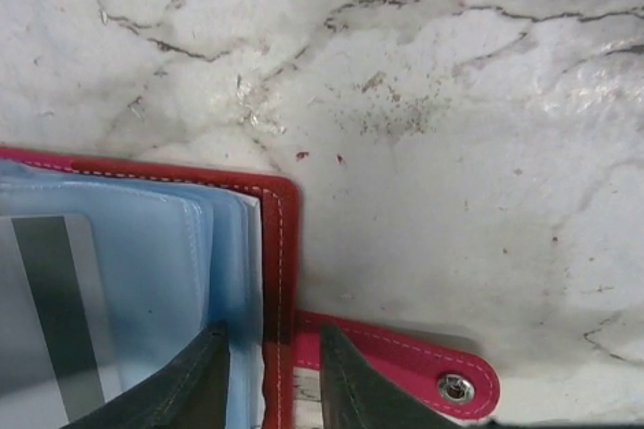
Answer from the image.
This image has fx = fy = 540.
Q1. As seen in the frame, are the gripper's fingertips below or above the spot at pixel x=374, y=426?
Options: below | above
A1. above

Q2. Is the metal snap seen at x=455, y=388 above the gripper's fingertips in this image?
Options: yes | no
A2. no

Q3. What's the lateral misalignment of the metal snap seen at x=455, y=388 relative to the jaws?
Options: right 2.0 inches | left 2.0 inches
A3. right 2.0 inches

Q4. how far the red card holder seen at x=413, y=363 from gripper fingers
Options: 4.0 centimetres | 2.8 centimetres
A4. 4.0 centimetres

